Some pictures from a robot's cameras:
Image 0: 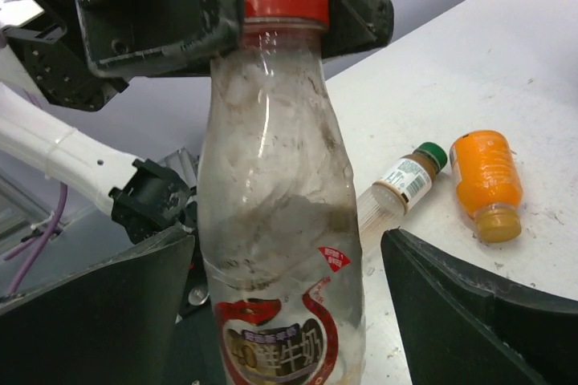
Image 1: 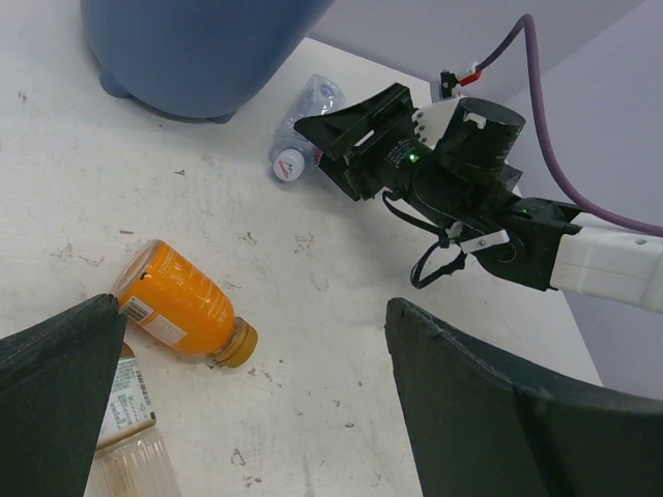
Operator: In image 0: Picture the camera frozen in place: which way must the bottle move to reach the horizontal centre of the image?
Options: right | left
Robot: left
